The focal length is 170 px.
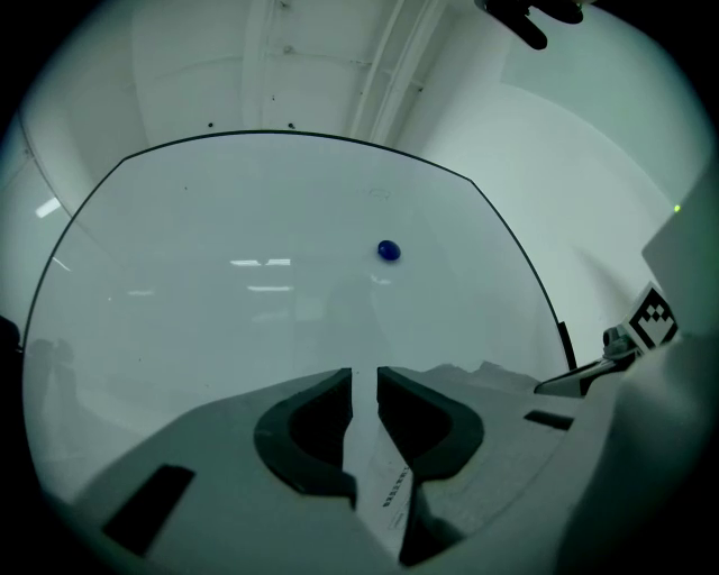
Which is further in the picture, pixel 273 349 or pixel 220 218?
pixel 220 218

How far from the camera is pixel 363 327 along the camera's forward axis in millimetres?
156

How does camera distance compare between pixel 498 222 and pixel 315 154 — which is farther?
pixel 498 222

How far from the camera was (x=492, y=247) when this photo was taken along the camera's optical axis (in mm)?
314

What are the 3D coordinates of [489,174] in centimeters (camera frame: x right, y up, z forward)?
(81.9, 71.3, 81.0)

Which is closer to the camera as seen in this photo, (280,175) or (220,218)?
(220,218)

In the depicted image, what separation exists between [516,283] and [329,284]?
1.234 feet

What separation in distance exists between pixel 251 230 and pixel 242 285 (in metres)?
0.072

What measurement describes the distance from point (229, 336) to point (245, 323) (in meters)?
0.017

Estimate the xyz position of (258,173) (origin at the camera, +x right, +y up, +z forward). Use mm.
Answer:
(-166, 184, 222)

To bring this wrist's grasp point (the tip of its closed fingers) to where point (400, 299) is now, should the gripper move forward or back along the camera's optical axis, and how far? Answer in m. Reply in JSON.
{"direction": "forward", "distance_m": 0.073}

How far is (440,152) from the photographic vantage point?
117.0 centimetres

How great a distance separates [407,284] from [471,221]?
0.285m

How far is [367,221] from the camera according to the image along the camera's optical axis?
0.748 ft

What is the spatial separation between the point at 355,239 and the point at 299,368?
6.08 inches

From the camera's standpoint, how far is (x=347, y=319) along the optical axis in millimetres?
155

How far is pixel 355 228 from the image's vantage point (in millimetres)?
215

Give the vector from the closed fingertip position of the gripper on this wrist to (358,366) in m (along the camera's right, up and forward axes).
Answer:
(-0.010, -0.017, 0.028)

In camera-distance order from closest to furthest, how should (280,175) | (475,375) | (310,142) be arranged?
(475,375) < (280,175) < (310,142)

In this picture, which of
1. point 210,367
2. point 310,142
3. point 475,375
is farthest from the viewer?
point 310,142

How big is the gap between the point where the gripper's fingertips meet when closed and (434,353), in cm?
8.9

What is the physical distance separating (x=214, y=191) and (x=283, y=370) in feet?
0.864

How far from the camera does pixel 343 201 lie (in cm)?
23.6

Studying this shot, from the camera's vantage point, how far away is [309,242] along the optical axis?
0.185m

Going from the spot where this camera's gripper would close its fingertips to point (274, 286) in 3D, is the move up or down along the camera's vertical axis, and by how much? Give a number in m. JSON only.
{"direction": "up", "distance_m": 0.053}

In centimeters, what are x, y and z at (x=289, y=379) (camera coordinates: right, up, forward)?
(-5.7, -7.4, 11.9)

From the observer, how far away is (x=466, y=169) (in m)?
0.968
